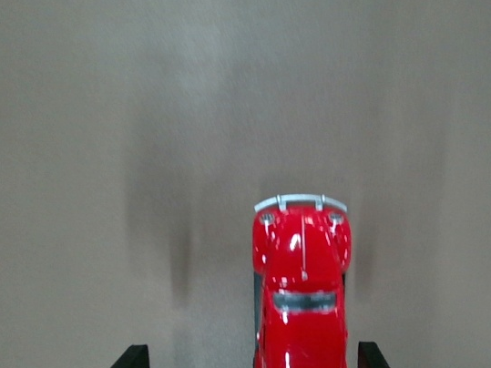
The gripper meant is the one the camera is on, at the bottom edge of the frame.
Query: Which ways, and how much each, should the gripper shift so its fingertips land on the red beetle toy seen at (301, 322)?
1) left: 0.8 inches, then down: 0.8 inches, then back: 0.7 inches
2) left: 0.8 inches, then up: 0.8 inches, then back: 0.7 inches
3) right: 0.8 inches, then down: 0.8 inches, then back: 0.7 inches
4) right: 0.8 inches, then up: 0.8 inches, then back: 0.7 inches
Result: 4
